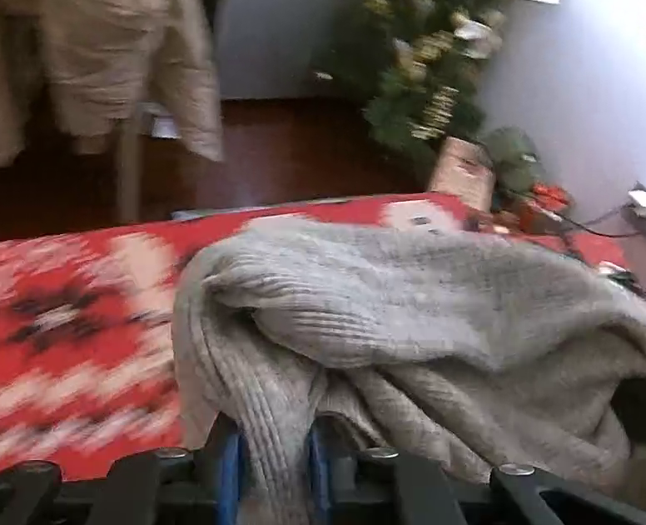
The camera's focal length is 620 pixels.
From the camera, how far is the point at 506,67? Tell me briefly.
The point at 506,67 appears at a camera distance of 1.358 m.

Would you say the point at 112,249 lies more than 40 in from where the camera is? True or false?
False

